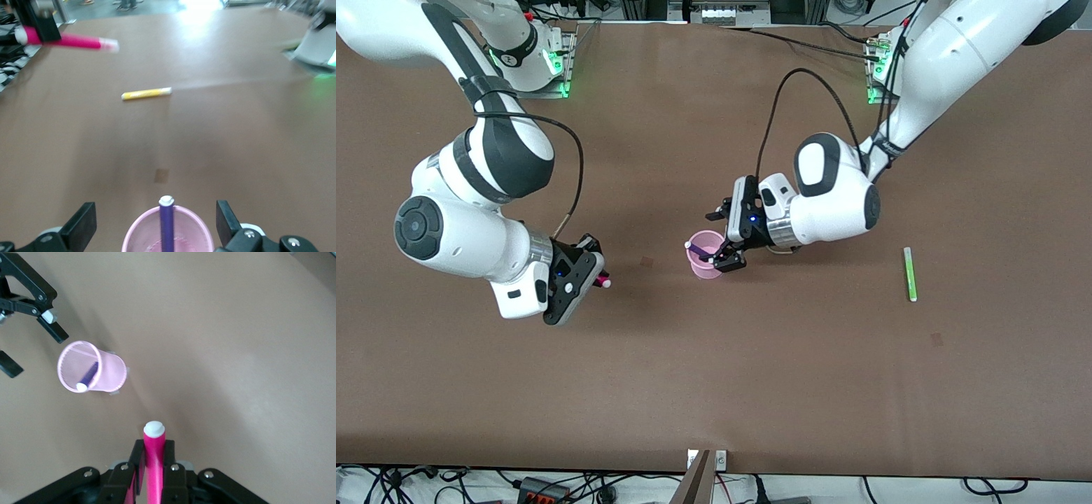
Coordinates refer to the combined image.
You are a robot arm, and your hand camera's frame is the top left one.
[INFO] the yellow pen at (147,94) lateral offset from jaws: Left: 52 millimeters
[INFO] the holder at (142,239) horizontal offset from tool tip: Left: 21 millimeters
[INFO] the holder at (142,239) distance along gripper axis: 55 millimeters
